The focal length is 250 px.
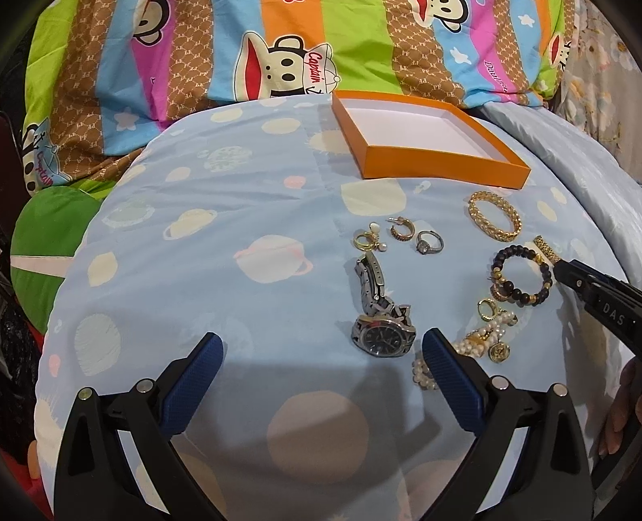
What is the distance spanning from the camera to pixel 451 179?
20.8 cm

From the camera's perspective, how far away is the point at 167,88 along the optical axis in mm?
372

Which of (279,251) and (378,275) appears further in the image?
(279,251)

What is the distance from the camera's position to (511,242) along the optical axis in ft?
0.545

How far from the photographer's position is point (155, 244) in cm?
16.1

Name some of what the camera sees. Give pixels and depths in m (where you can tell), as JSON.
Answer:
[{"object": "gold bangle", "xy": [493, 216]}, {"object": "pearl string", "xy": [482, 341]}, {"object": "silver watch", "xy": [381, 317], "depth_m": 0.112}, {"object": "bright striped cartoon blanket", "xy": [240, 58], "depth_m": 0.359}, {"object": "empty orange box", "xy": [442, 159], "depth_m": 0.192}, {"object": "dark bead bracelet", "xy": [521, 276]}]

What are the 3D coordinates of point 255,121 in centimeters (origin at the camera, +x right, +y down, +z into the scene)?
(-8.9, -18.7, 29.1)

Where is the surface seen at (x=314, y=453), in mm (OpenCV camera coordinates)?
(-3, 88, 88)

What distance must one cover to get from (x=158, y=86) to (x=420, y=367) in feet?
2.157

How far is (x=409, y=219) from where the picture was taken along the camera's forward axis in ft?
0.575

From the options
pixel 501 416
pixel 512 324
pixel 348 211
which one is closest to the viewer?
pixel 501 416

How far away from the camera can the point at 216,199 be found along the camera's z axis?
0.623 ft

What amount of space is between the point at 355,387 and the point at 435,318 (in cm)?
6.1

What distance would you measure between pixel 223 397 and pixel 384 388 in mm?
79

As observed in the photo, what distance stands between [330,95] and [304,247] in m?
0.349

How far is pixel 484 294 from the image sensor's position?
138mm

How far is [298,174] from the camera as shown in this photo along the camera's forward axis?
210 millimetres

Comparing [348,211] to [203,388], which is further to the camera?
[348,211]
